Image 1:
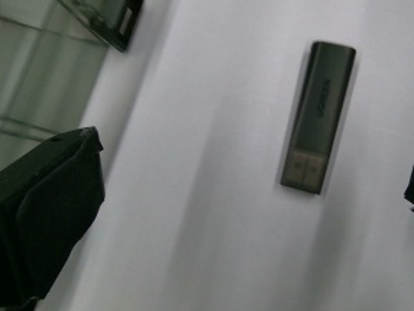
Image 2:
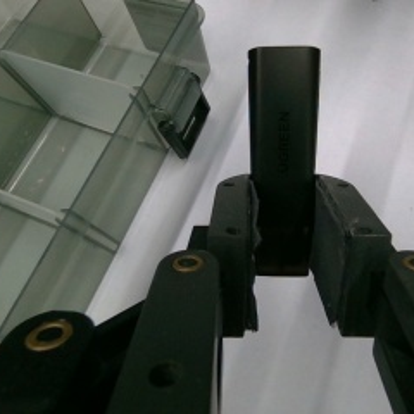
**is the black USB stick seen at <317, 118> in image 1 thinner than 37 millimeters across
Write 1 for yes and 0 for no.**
1

